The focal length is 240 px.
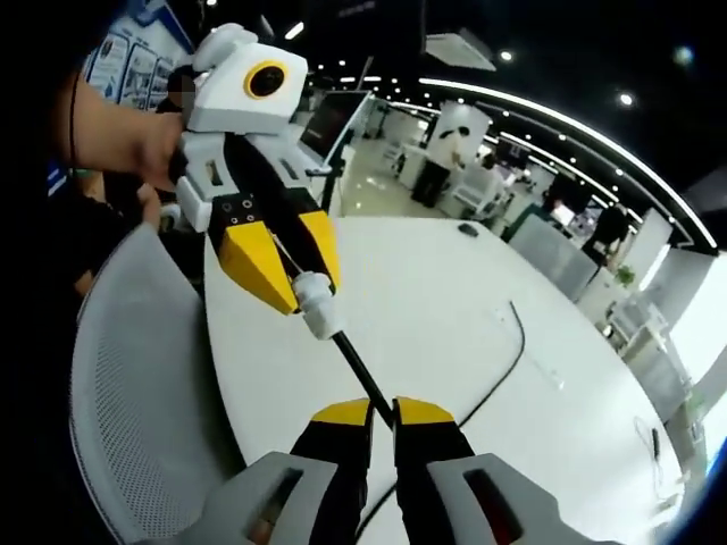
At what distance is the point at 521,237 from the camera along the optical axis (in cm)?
102.1

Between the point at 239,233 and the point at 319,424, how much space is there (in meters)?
0.089

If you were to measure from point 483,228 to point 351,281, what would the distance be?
92.2cm

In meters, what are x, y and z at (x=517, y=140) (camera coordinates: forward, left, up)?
(4.694, -3.784, 3.780)

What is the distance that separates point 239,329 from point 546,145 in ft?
23.022

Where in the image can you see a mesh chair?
(125,376)

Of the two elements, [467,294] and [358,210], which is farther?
[358,210]

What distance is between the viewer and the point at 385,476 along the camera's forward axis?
22.3 centimetres

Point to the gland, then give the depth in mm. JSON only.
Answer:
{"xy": [315, 304], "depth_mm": 105}

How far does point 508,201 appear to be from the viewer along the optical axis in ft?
15.407

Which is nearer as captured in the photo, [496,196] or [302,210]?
[302,210]

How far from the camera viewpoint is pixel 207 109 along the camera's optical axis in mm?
81

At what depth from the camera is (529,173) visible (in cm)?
455.3

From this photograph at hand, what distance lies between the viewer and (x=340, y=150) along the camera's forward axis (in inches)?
26.95

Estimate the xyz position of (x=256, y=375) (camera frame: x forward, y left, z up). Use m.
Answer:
(0.281, 0.160, -0.125)

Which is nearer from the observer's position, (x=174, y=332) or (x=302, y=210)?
(x=302, y=210)

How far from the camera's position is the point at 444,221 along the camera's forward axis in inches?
38.80

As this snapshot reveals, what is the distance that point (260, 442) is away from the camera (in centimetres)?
21.4

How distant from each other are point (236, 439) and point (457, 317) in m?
0.469
